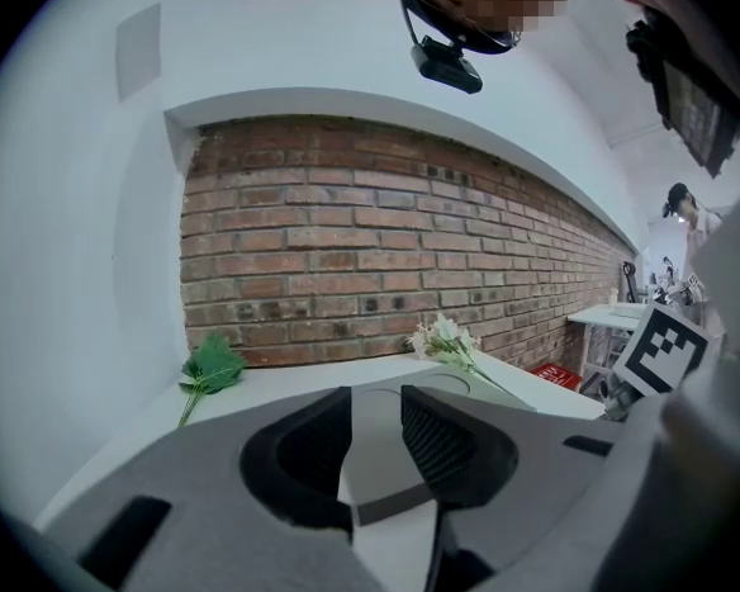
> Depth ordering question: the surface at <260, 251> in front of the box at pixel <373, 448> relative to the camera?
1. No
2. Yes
1
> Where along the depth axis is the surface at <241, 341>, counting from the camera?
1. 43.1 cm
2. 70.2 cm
1
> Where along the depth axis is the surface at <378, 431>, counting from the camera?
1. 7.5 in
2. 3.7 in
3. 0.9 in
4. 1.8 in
1
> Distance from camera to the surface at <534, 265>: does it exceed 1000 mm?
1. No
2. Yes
1
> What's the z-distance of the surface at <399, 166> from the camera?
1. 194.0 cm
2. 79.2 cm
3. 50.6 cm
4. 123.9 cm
3
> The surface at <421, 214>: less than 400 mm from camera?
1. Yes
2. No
2
